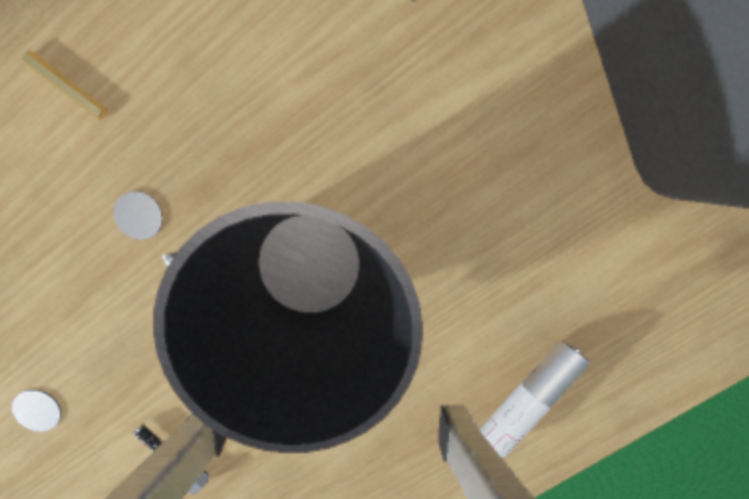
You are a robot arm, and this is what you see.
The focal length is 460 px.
Along the gripper's pointing direction, would the coin at <138, 215> lie beyond a 11 cm advance?
No
How much left-right adjustment before the fingers are lined up with the coin at <36, 410>, in cm?
left: 15.8
left or right to line up w/ the bin at <724, 22>?
right
